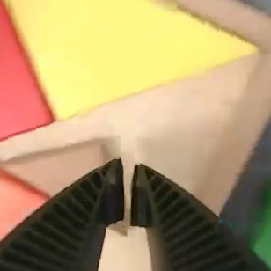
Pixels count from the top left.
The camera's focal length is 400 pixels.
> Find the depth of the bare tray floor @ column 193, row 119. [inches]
approximately 5.5 in
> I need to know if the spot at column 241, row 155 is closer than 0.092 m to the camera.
nope
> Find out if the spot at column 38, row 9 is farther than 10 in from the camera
nope
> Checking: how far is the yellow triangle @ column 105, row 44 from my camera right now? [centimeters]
approximately 13.0 cm
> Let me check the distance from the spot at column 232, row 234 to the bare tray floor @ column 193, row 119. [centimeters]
approximately 5.3 cm
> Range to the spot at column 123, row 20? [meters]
approximately 0.128 m
